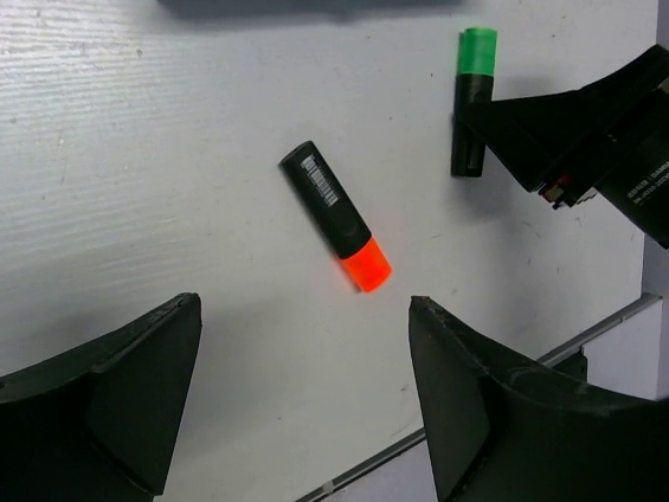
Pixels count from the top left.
Q: What's the distance from my viewpoint to the orange-capped highlighter? No need to be exact.
A: Maybe 28 cm.
Q: In this image, which is closer: the spot at (88, 4) or the spot at (325, 423)?
A: The nearer one is the spot at (88, 4).
Q: In this picture, how far from the camera is the green-capped highlighter? No need to be exact.
A: 34 cm.
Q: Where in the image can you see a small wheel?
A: I can't see the small wheel here.
